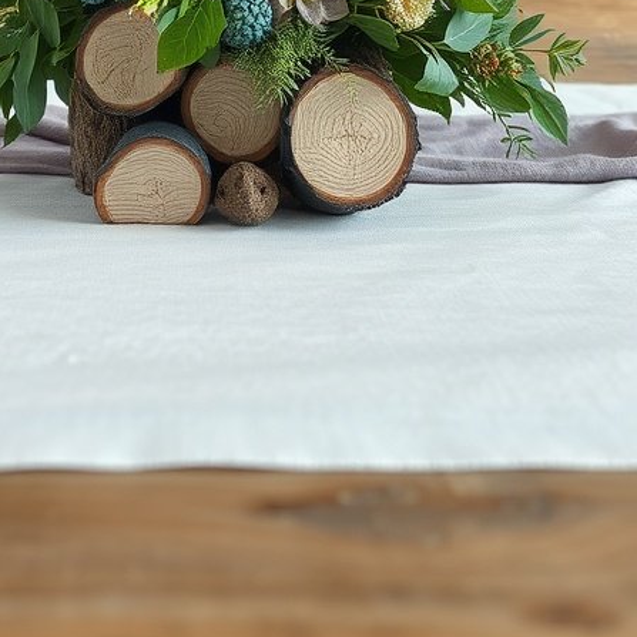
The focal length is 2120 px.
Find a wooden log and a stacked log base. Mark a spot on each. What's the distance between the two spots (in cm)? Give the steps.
Wooden log: pixel (348, 141), depth: about 130.6 cm
Stacked log base: pixel (225, 128), depth: about 133.3 cm
Gap in the image plane: about 7.6 cm
Depth gap = 133.3 - 130.6 = 2.7 cm
Straight-line distance = sqrt(gap in the image plane^2 + depth gap^2) = sqrt(7.6^2 + 2.7^2) = 8.1 cm
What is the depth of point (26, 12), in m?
1.37
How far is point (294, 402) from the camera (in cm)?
102.1
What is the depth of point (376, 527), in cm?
94.0
